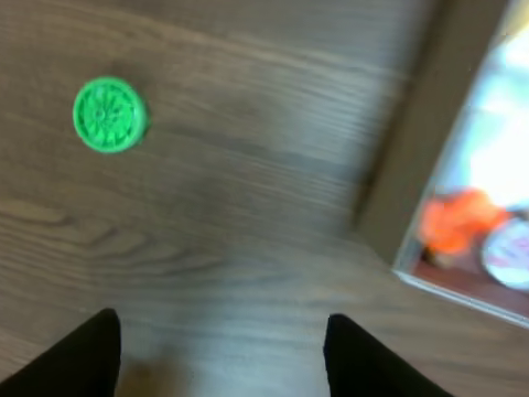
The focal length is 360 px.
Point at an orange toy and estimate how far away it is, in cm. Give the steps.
Position in the image: (462, 215)
Edges: (425, 243), (486, 196)
Size in pixels = sqrt((486 - 425)^2 + (243 - 196)^2) = 77 px
Real size ≈ 4.6 cm
Depth = focal length * real size / size in pixels = 360 * 4.6 / 77 = 21.5 cm
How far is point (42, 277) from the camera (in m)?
0.298
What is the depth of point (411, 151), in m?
0.213
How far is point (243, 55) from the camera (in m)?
0.254
